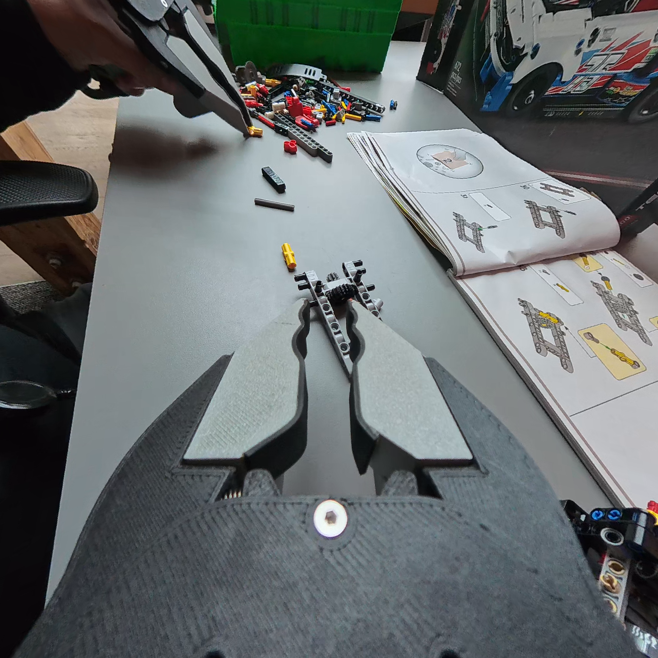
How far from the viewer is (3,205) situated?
0.818ft

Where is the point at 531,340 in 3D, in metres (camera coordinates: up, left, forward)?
(-0.009, -0.153, 0.209)

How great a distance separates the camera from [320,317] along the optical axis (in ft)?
0.682

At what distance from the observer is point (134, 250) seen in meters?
0.226

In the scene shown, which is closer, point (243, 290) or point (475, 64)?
point (243, 290)

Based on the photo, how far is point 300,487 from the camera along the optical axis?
148mm

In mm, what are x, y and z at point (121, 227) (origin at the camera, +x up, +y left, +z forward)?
(87, 178, 237)

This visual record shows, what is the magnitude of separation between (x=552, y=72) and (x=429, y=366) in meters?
0.441

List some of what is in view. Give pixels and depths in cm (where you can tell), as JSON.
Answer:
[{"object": "open instruction booklet", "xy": [498, 199], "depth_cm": 30.5}, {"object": "green bin", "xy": [306, 35], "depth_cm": 44.3}, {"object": "black gear", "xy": [341, 294]}, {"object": "chair armrest", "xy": [43, 189], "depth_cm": 27.2}]

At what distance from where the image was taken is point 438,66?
0.476 m

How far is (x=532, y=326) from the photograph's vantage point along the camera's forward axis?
21.8 cm

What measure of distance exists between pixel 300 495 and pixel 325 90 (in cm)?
52.5

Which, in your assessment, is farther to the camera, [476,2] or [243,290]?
[476,2]

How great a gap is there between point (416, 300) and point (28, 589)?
29.2 cm

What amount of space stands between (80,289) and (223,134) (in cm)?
26.6

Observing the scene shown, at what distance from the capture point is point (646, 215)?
28.3 centimetres

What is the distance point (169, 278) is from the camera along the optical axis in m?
0.214
